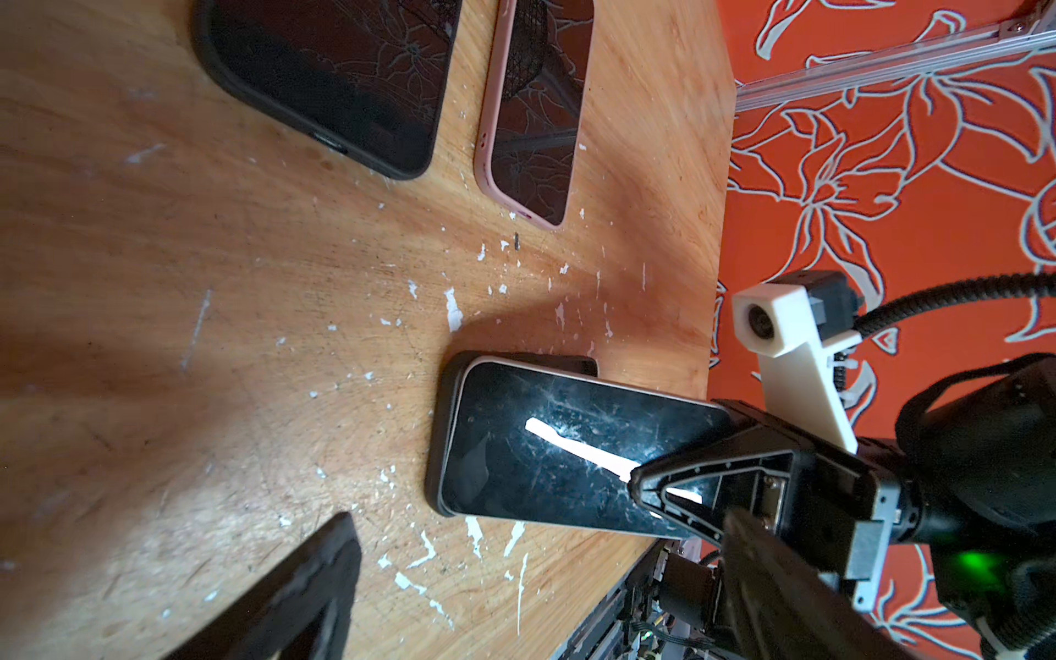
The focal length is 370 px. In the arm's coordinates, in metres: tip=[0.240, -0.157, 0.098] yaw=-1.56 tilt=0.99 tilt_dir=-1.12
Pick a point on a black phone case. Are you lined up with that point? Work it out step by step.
Black phone case: pixel (434, 477)
Going straight down, the gripper lands at: (353, 444)
Error right in the picture ≈ 0.034 m
Error up in the picture ≈ -0.025 m
Picture right, in the arm's axes = (cos(yaw), sin(yaw)) = (cos(-1.56), sin(-1.56)) = (0.011, -1.000)
Picture up, in the arm's axes = (-sin(yaw), cos(yaw)) = (1.000, 0.011)
Move = error right · picture right + error up · picture up = 0.034 · (0.011, -1.000) + (-0.025) · (1.000, 0.011) = (-0.025, -0.034) m
Target = tip + move = (0.240, -0.157) + (-0.025, -0.034) = (0.215, -0.191) m
Distance to move = √((-0.025)² + (-0.034)²) = 0.042 m
Lined up (within 0.02 m)? 0.042 ≥ 0.02, so no
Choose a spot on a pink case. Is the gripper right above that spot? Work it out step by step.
Pink case: pixel (504, 26)
Going straight down, the gripper lands at: (353, 444)
Error right in the picture ≈ 0.080 m
Error up in the picture ≈ 0.176 m
Picture right, in the arm's axes = (cos(yaw), sin(yaw)) = (cos(-1.56), sin(-1.56)) = (0.011, -1.000)
Picture up, in the arm's axes = (-sin(yaw), cos(yaw)) = (1.000, 0.011)
Move = error right · picture right + error up · picture up = 0.080 · (0.011, -1.000) + 0.176 · (1.000, 0.011) = (0.177, -0.078) m
Target = tip + move = (0.240, -0.157) + (0.177, -0.078) = (0.417, -0.235) m
Distance to move = √(0.177² + (-0.078)²) = 0.193 m
Lined up (within 0.02 m)? 0.193 ≥ 0.02, so no
